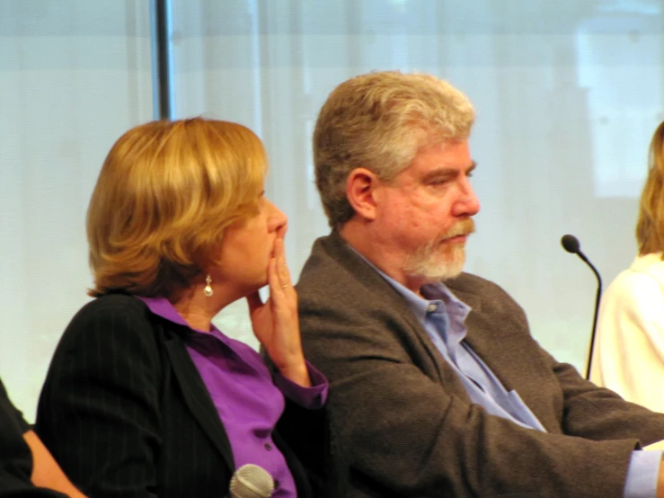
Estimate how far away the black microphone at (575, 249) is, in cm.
599.1
